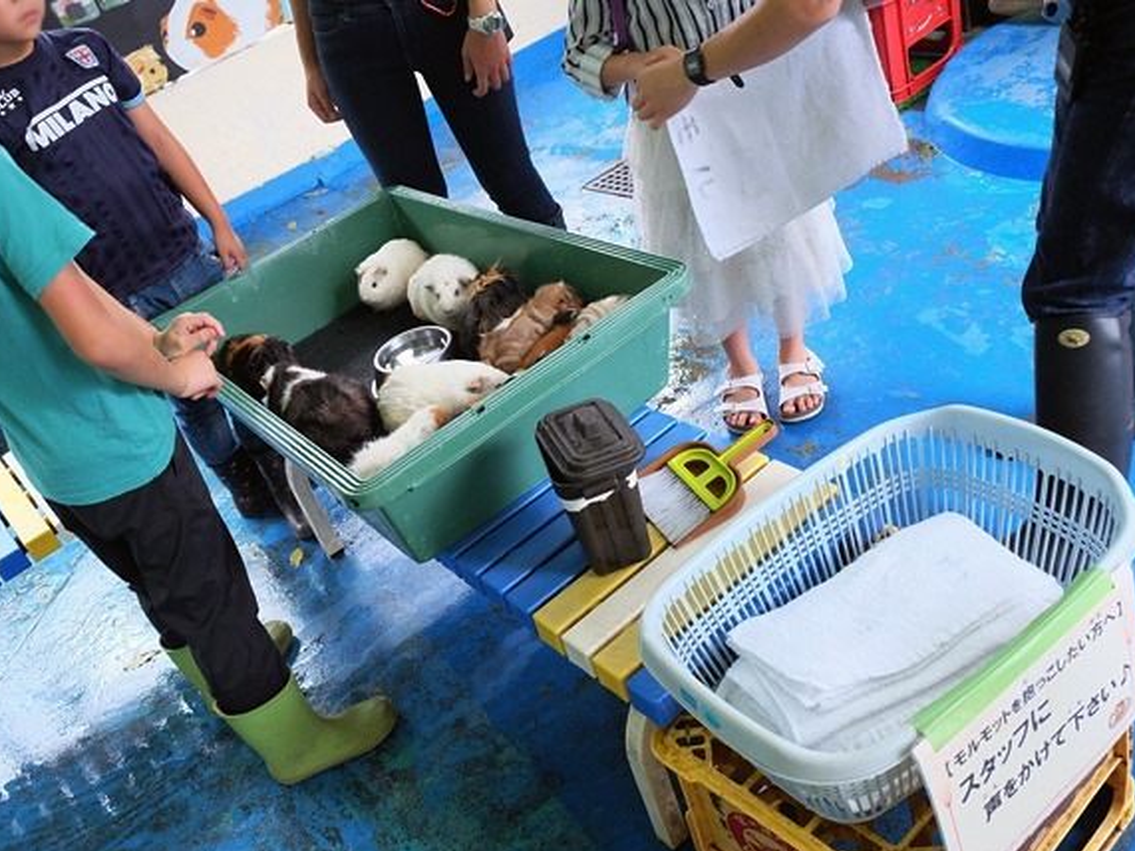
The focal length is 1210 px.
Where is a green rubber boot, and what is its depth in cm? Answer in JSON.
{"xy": [311, 732], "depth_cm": 194.5}
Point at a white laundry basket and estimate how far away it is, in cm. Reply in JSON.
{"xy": [839, 529], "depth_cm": 160.5}
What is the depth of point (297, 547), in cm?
253.0
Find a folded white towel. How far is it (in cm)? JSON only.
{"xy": [885, 637], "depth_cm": 143.1}
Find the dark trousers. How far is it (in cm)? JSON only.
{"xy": [185, 579], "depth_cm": 177.1}
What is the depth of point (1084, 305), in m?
1.680
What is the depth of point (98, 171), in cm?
210.1
